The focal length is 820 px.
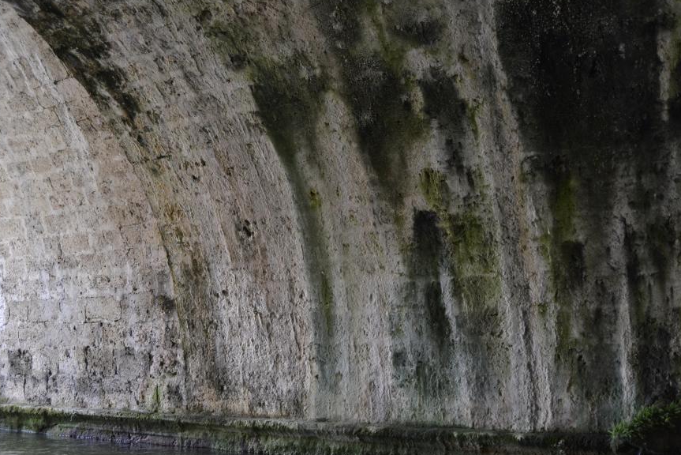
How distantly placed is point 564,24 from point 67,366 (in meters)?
5.32

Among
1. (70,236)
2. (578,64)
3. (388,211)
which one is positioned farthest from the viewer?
(70,236)

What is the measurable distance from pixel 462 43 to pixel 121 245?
12.0 feet

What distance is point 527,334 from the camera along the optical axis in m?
5.15

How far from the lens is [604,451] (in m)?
4.86

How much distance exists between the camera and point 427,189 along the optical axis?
209 inches

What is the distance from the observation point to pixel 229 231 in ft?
20.5

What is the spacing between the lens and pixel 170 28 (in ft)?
18.0

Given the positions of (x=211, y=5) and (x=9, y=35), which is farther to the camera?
(x=9, y=35)

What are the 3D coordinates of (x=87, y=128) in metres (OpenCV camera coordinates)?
(-2.04, -0.80, 6.60)

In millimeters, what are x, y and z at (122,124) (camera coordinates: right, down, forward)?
(-1691, -800, 6355)

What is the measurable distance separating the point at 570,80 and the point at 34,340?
5.58m

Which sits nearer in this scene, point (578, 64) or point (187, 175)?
point (578, 64)

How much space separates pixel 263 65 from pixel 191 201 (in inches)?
57.5

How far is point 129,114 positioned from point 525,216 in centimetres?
310

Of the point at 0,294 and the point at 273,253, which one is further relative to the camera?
the point at 0,294

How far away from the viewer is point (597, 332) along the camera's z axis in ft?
16.3

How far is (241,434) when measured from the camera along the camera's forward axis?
20.3 feet

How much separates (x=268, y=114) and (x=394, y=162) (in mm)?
941

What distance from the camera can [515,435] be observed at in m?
5.07

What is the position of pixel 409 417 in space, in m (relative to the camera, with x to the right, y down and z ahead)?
(0.46, 1.26, 5.49)

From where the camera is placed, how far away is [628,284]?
4870 mm

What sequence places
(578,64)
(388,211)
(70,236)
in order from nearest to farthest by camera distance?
(578,64), (388,211), (70,236)
